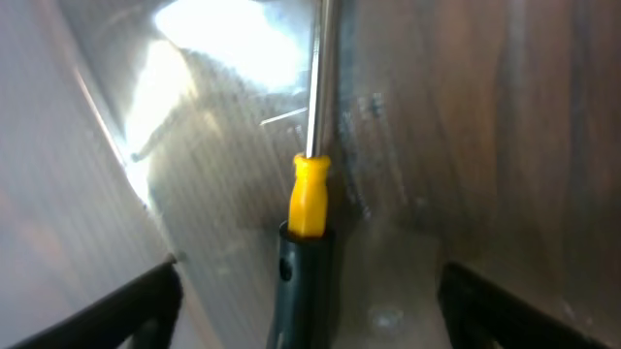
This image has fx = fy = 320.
**Question:** i need the depth for the point at 361,189
**Answer:** About 10.5 cm from the camera.

**Question:** distance from camera to the point at 49,227?
**Answer:** The depth is 15.0 cm.

**Question:** Which sits further from the lens, the point at 587,45 or the point at 111,207?
**Answer:** The point at 111,207 is further.

**Question:** I'd like the distance from the camera to the point at 402,114.
**Answer:** 9.5 cm or so.

**Question:** Say the depth of the point at 520,251.
**Answer:** About 9.9 cm.

**Question:** Along the viewing direction, how far away is the point at 554,83?
**Answer:** 8.2 cm.

**Question:** Tell me the distance between the point at 402,114 and the point at 361,189.
**Answer:** I'd say 2.7 cm.

